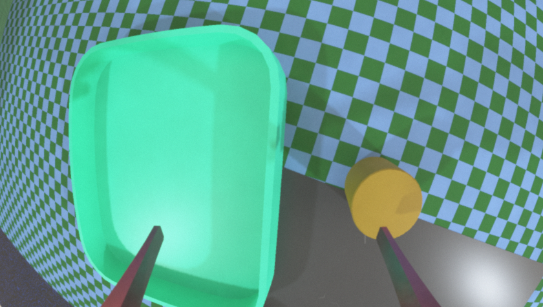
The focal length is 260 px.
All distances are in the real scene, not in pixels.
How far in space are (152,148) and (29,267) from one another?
2752mm

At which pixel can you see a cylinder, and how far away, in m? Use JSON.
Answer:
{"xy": [382, 197], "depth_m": 0.119}

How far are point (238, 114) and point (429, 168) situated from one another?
13.4 centimetres

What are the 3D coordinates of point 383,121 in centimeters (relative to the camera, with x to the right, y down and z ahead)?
(7.2, -2.0, 15.5)

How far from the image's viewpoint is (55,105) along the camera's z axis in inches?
8.34

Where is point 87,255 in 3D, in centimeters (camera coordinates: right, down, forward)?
(-17.3, 9.6, 18.7)

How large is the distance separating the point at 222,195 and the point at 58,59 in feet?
0.803

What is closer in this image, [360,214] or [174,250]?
[360,214]

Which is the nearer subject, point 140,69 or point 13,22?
point 140,69

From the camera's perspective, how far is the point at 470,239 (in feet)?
0.491

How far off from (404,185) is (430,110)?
67 mm

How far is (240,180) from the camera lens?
17.5cm

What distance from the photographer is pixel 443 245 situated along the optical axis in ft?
0.508

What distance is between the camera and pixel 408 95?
14.9cm

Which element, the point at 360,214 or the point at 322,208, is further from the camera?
the point at 322,208

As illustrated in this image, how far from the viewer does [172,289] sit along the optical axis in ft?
0.630

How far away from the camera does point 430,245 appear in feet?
0.515

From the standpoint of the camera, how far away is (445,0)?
133mm

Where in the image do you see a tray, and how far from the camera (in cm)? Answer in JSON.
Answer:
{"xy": [181, 161], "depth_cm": 18.2}
